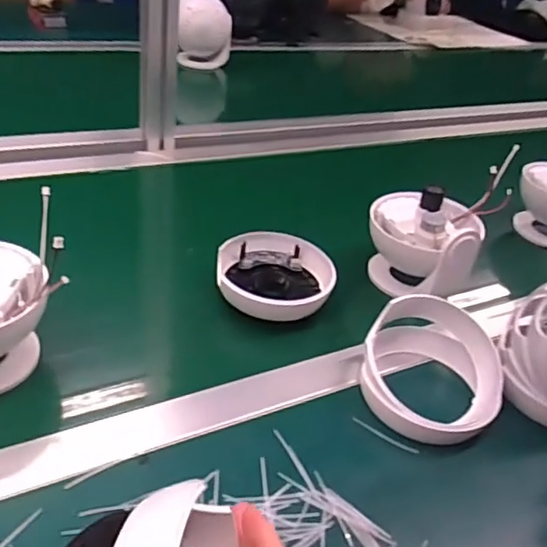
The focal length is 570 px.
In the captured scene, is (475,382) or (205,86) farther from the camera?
(205,86)

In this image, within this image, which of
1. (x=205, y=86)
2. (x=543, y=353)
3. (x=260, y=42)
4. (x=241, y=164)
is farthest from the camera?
(x=260, y=42)

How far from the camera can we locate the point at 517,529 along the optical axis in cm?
40.5

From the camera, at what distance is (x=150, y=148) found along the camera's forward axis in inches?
32.40

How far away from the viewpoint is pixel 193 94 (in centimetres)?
124.6

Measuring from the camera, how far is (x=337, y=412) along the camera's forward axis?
0.48 metres

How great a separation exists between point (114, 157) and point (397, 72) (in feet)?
4.45

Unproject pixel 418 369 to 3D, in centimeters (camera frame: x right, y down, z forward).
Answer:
(13.8, 9.1, 54.4)

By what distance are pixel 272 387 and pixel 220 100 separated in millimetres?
889

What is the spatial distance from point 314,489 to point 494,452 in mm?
156

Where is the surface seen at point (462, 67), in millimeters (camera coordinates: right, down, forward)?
(632, -689, 1916)

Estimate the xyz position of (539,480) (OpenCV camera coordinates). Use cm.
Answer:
(20.6, 16.0, 44.4)

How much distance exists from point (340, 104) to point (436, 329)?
162.2 cm

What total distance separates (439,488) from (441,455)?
0.03 metres

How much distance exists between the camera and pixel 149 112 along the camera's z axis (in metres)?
0.80

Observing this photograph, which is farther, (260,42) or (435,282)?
(260,42)

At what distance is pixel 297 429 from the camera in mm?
456

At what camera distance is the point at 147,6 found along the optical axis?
730 millimetres

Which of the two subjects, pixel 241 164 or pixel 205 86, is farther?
pixel 205 86

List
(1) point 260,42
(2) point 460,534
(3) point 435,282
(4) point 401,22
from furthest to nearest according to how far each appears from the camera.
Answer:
(4) point 401,22
(1) point 260,42
(3) point 435,282
(2) point 460,534

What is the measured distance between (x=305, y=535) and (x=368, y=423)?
0.12 metres

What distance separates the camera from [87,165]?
810 mm

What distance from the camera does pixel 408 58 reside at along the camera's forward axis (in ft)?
6.14
